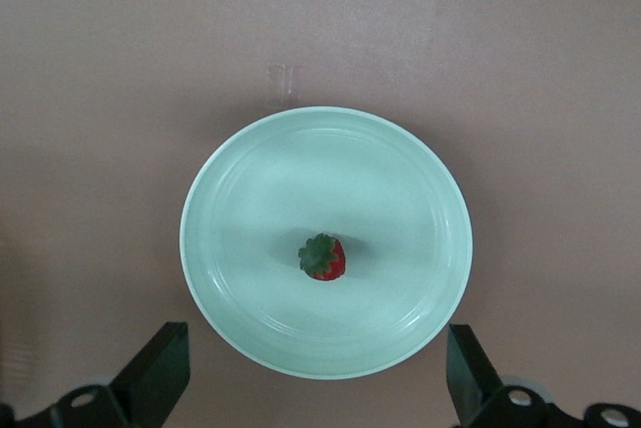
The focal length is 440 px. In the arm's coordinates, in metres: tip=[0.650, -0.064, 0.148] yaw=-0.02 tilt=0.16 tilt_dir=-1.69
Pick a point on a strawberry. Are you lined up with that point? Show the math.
Strawberry: at (322, 258)
Going straight down, the gripper lands at: (334, 204)
Error right in the image ≈ -0.008 m
Error up in the image ≈ -0.029 m
Image right, in the arm's axes = (cos(yaw), sin(yaw)) = (cos(-0.02), sin(-0.02)) = (1.000, -0.020)
Image up, in the arm's axes = (-sin(yaw), cos(yaw)) = (0.020, 1.000)
Move = error right × image right + error up × image up = -0.008 × (1.000, -0.020) + (-0.029) × (0.020, 1.000) = (-0.009, -0.029) m
Goal = tip + move = (0.650, -0.064) + (-0.009, -0.029) = (0.641, -0.093) m
Distance to move = √((-0.009)² + (-0.029)²) = 0.030 m
Lined up (within 0.02 m)? 0.030 ≥ 0.02, so no
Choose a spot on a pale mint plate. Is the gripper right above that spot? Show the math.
Pale mint plate: at (339, 173)
Going straight down, the gripper lands at: (334, 204)
Error right in the image ≈ 0.004 m
Error up in the image ≈ 0.022 m
Image right, in the arm's axes = (cos(yaw), sin(yaw)) = (cos(-0.02), sin(-0.02)) = (1.000, -0.020)
Image up, in the arm's axes = (-sin(yaw), cos(yaw)) = (0.020, 1.000)
Move = error right × image right + error up × image up = 0.004 × (1.000, -0.020) + 0.022 × (0.020, 1.000) = (0.004, 0.022) m
Goal = tip + move = (0.650, -0.064) + (0.004, 0.022) = (0.654, -0.042) m
Distance to move = √(0.004² + 0.022²) = 0.022 m
Lined up (within 0.02 m)? 0.022 ≥ 0.02, so no
